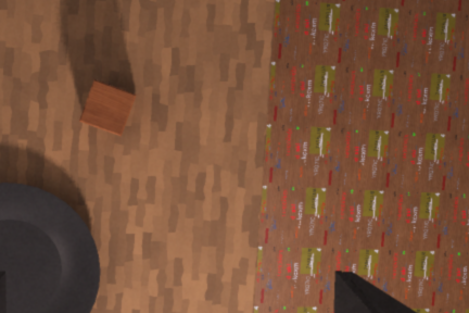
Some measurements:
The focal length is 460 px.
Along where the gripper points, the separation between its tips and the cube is 27.8 cm.
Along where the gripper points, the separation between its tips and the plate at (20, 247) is 30.4 cm.
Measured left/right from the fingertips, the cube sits 5.7 cm left.
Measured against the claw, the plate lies left.
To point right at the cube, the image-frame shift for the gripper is up.
